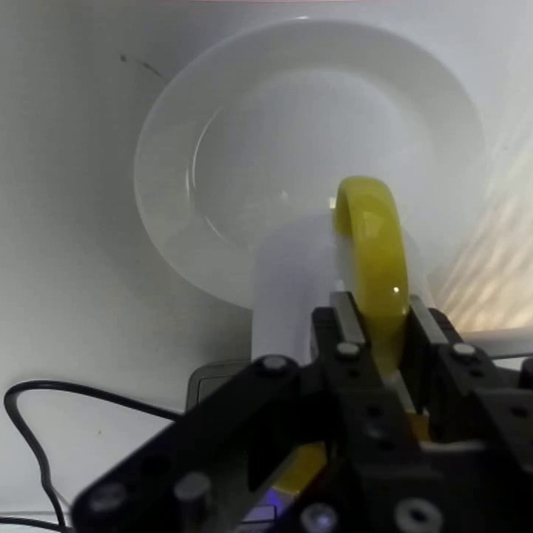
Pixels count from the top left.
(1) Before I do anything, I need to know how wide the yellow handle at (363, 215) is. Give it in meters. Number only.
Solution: 0.016
